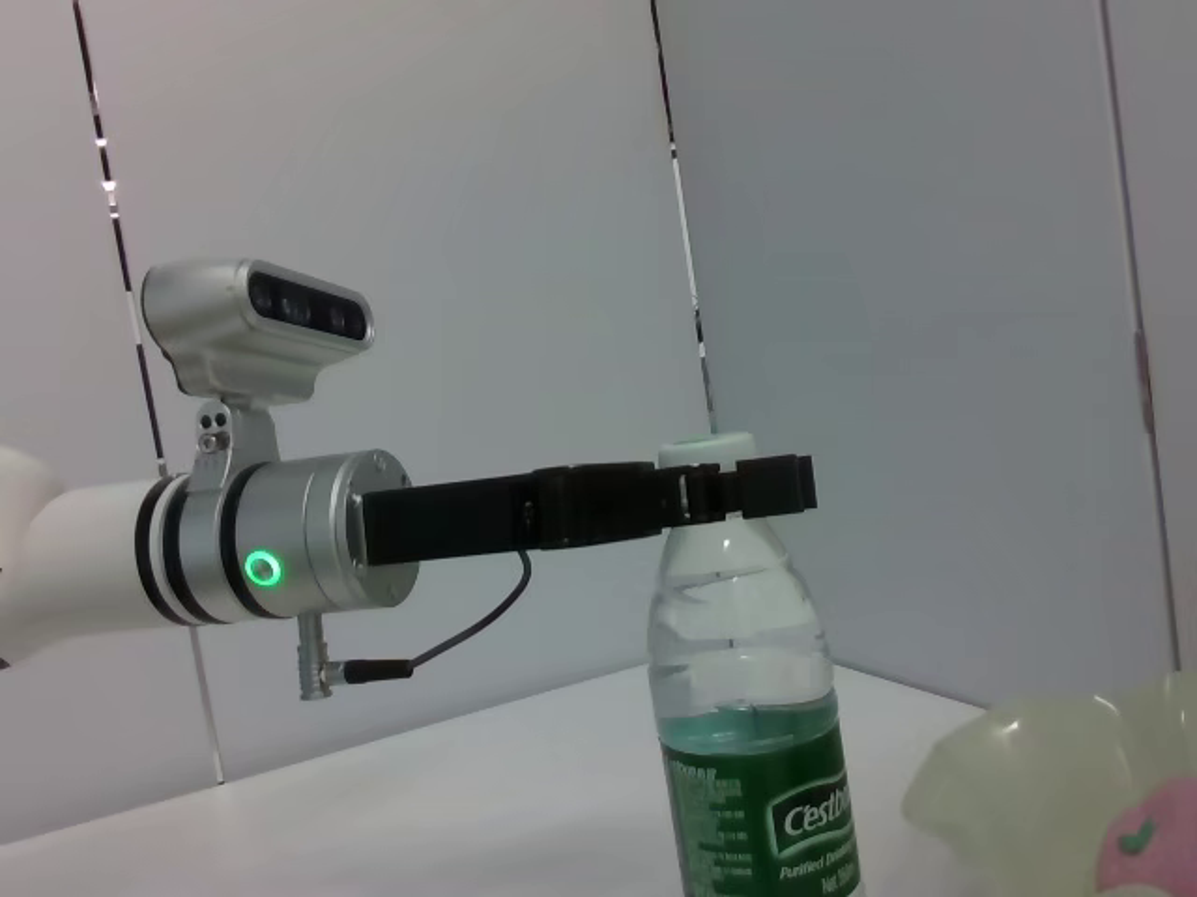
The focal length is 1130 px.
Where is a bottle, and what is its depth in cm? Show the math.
Location: (745, 709)
Opposite edges: (658, 725), (834, 700)
Apparent size = √((834 − 658)² + (725 − 700)²) = 178 px
Real size ≈ 5.6 cm
Depth = focal length × real size ÷ apparent size = 1130 × 5.6 ÷ 178 = 35.6 cm
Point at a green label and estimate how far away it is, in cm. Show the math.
Location: (762, 821)
Opposite edges: (676, 831), (849, 810)
Apparent size = √((849 − 676)² + (831 − 810)²) = 174 px
Real size ≈ 5.5 cm
Depth = focal length × real size ÷ apparent size = 1130 × 5.5 ÷ 174 = 35.7 cm
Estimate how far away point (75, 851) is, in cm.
66.2
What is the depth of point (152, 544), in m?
0.396
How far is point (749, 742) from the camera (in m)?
0.347
